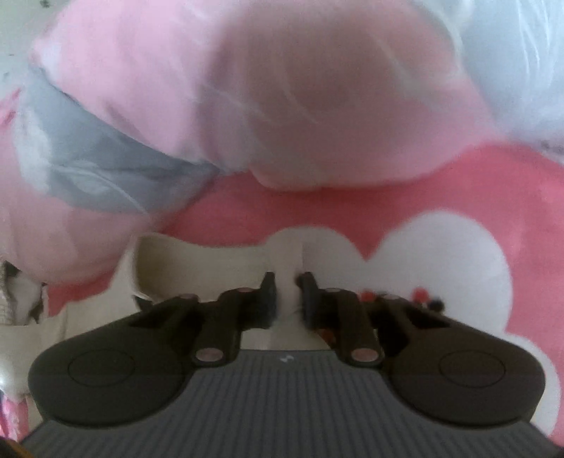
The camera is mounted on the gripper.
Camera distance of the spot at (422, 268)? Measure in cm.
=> roughly 14.4 centimetres
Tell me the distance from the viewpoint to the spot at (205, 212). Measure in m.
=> roughly 0.250 metres
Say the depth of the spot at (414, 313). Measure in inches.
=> roughly 3.0 inches
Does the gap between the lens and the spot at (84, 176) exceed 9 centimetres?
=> yes
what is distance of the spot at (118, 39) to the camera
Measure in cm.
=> roughly 8.2 centimetres
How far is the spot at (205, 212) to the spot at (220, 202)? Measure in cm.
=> roughly 1.9 centimetres
